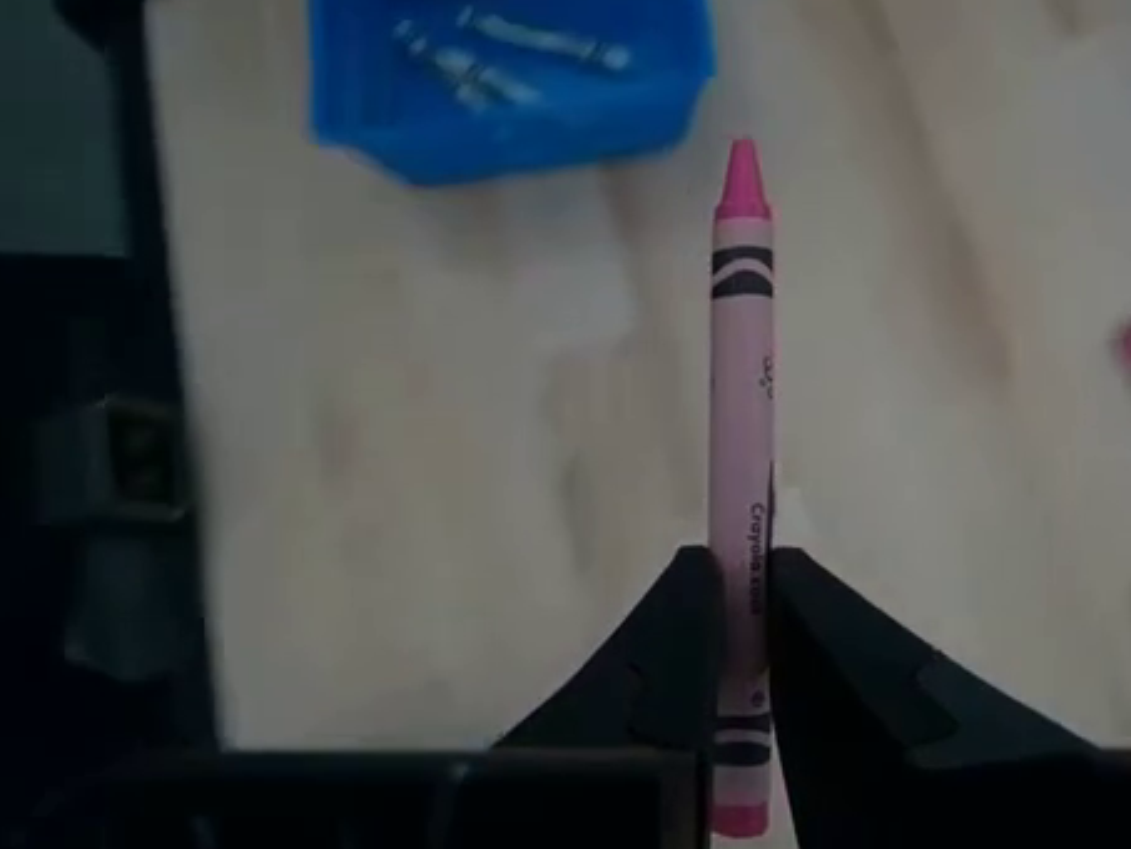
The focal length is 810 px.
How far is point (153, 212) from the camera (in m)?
0.365
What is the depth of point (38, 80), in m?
0.385
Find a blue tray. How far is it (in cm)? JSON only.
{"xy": [604, 115], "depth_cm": 30.5}
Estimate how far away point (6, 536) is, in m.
0.319
